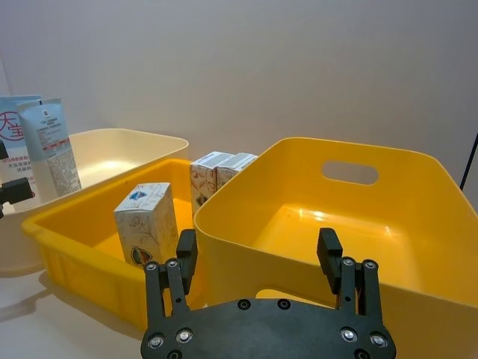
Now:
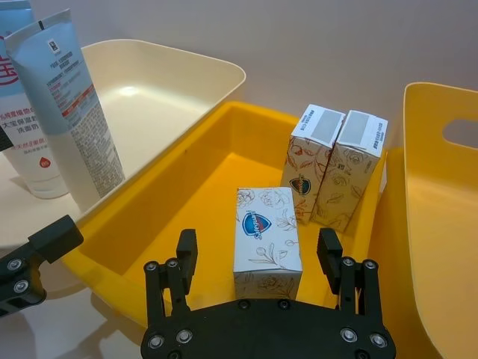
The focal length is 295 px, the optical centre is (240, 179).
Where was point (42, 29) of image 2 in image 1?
[41, 104]
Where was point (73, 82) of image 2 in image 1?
[54, 133]
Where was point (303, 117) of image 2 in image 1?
[204, 157]
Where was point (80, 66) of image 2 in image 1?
[61, 127]
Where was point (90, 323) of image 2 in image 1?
[33, 290]
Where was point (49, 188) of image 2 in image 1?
hidden
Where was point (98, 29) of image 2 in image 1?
[95, 124]
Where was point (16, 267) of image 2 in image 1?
out of view
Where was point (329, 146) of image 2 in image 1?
[211, 168]
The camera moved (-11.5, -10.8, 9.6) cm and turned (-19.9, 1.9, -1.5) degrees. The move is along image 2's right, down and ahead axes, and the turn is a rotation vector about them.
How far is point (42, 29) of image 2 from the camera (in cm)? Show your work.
Same point in image 1: (41, 104)
Lens distortion: small
With the camera's turn undone = (41, 104) rotated by (19.9, -1.9, 1.5) degrees = (-7, -32)
Disparity in y = -32 - 29 = -61 px
Pixels from centre = -32 - 179 = -211 px
Depth = (focal length · move down - pixels from centre · move ahead) / disparity = (295 · (-10.8) - (-211) · 9.6) / (-61) = (-3186 - (-2025.6)) / (-61) = -1160.4 / (-61) = 19.0 cm
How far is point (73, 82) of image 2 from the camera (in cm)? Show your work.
Same point in image 1: (54, 133)
Lens distortion: small
With the camera's turn undone = (54, 133) rotated by (19.9, -1.9, 1.5) degrees = (17, 8)
Disparity in y = 8 - 82 = -74 px
Pixels from centre = 8 - 179 = -171 px
Depth = (focal length · move down - pixels from centre · move ahead) / disparity = (295 · (-10.8) - (-171) · 9.6) / (-74) = (-3186 - (-1641.6)) / (-74) = -1544.4 / (-74) = 20.9 cm
